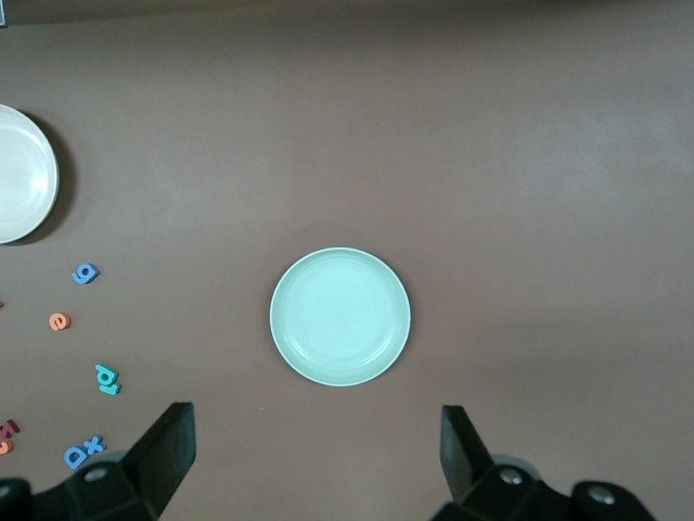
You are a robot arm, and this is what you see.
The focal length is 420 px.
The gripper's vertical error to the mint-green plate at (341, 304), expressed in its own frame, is 53 mm down.
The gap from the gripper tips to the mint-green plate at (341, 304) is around 447 mm.
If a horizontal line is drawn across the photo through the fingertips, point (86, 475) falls below it.
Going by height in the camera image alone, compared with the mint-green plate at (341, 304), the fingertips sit lower.
